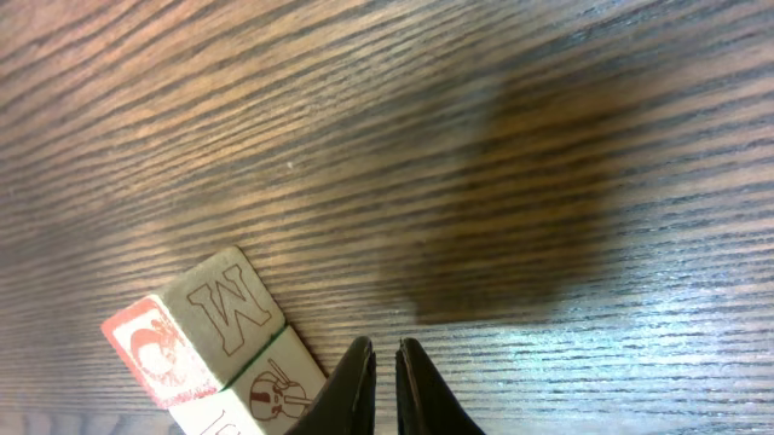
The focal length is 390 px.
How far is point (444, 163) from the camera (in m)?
0.089
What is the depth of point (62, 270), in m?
0.159
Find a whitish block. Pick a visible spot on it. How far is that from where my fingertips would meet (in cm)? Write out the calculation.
Where the fingertips would meet: at (382, 359), depth ≈ 9.5 cm
Whitish block: at (191, 332), depth ≈ 9.6 cm
Forward = object depth - fingertip depth = 9.6 - 9.5 = 0.1 cm
Right of the fingertips ≈ -4.7 cm
Down from the fingertips ≈ -0.6 cm
Straight-line distance = √(forward² + right² + down²) = √(0.1² + (-4.7)² + (-0.6)²) = 4.7 cm
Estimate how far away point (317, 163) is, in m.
0.100
